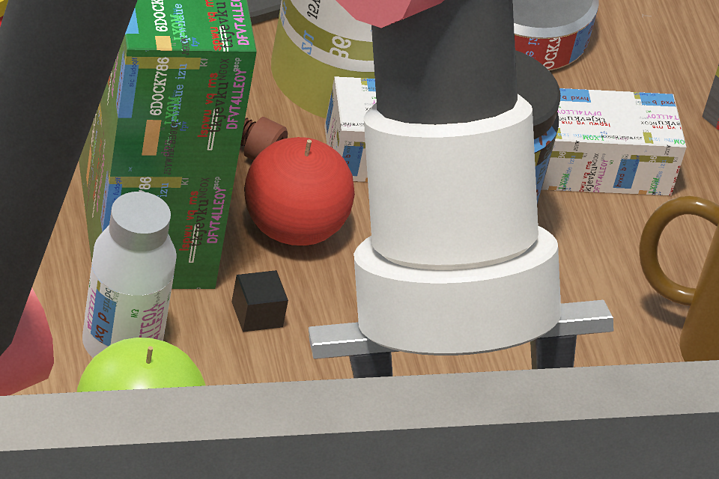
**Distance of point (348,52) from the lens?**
1.70 metres from the camera.

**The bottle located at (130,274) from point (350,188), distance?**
Around 0.16 metres, point to point.

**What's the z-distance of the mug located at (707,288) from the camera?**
About 1.61 metres.

